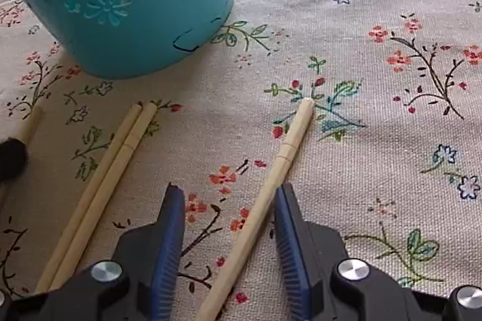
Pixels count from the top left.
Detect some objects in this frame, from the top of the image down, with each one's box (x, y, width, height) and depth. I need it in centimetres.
- wooden chopstick: [35, 103, 107, 190], 12.7 cm
- wooden chopstick: [51, 103, 107, 186], 13.1 cm

